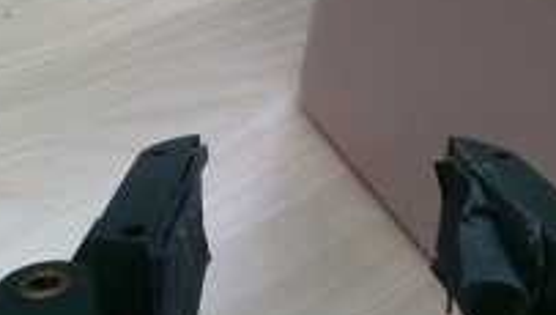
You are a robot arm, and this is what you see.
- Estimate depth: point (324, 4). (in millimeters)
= 211
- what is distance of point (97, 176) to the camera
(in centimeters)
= 23
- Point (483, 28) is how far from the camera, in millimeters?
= 153
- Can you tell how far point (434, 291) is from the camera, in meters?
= 0.21
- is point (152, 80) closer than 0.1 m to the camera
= Nope.
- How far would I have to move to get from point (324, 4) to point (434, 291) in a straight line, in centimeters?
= 11
